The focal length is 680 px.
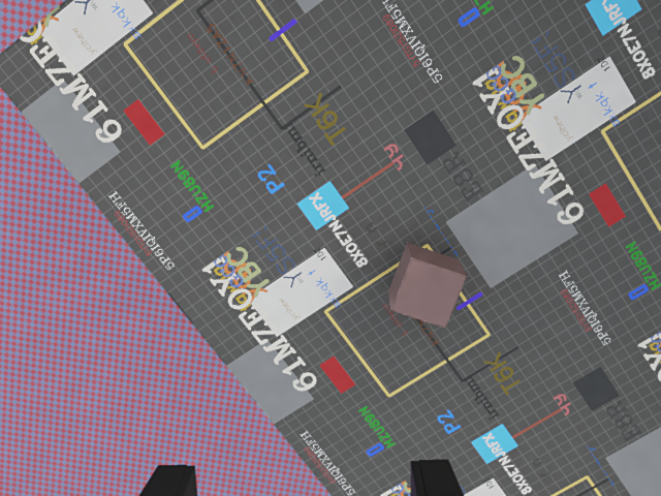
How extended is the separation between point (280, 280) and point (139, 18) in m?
0.196

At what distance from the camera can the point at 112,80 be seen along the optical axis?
44.9 centimetres

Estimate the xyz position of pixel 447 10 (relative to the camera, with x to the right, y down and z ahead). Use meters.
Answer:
(0.074, -0.150, 0.429)

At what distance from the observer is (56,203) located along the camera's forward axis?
139.4 centimetres

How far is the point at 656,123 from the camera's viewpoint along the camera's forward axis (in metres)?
0.444

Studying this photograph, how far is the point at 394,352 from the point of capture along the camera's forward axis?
1.625 feet

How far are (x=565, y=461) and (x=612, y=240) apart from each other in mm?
176

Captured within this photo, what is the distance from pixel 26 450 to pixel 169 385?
1.236ft

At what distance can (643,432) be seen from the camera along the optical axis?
1.661 ft

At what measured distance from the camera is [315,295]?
1.592ft

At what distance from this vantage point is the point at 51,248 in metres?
1.421

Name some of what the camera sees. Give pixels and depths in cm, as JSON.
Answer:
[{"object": "cube", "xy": [427, 285], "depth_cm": 44.0}]

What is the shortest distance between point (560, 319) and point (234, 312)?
0.233 metres

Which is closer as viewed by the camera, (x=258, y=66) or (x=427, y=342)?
(x=258, y=66)

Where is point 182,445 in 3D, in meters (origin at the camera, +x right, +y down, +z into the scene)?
(-0.334, 0.446, 1.541)

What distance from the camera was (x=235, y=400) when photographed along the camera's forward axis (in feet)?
4.935

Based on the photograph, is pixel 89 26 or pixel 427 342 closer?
pixel 89 26
